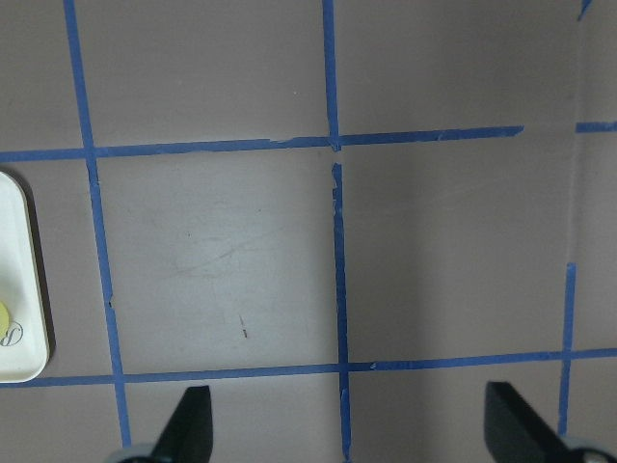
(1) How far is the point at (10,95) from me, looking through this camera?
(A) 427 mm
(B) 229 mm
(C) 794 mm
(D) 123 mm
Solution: (A)
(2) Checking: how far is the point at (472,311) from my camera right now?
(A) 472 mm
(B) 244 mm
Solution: (A)
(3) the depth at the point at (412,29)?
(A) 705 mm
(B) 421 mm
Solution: (B)
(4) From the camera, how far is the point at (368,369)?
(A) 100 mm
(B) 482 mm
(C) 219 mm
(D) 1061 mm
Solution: (B)
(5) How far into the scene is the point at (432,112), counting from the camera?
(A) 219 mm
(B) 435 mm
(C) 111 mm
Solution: (B)
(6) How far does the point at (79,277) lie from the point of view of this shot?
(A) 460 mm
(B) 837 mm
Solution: (A)
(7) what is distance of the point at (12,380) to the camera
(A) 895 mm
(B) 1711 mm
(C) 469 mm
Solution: (C)
